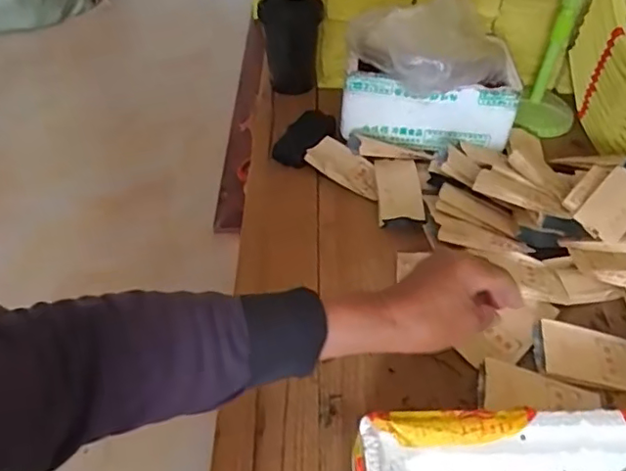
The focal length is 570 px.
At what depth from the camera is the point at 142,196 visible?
1.396 metres

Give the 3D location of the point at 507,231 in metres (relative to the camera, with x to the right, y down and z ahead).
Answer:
(0.220, -0.005, 0.640)

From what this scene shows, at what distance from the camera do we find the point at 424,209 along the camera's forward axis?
2.184ft

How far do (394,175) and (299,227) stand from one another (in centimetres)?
13.9

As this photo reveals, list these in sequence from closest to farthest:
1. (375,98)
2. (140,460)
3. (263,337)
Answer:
(263,337)
(375,98)
(140,460)

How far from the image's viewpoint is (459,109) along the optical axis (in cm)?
71.0

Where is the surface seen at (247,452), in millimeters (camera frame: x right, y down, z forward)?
(-51, 172, 484)

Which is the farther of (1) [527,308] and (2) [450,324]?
(1) [527,308]

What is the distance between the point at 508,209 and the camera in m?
0.679

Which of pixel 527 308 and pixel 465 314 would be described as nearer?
pixel 465 314

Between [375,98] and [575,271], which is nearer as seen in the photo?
[575,271]

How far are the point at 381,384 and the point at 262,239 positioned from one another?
21.7cm

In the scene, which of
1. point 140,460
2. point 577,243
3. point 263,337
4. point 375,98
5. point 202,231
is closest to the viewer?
point 263,337

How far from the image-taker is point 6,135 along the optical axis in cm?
163.7

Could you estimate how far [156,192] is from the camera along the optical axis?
4.614 feet

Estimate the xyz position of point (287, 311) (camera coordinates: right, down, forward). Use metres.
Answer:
(-0.019, 0.056, 0.441)

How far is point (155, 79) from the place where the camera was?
68.95 inches

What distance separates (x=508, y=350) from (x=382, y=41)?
0.399 meters

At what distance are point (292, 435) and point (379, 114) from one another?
15.99 inches

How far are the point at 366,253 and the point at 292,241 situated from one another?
8.3 cm

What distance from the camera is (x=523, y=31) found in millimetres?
832

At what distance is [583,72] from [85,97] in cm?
138.8

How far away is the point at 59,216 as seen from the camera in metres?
1.346
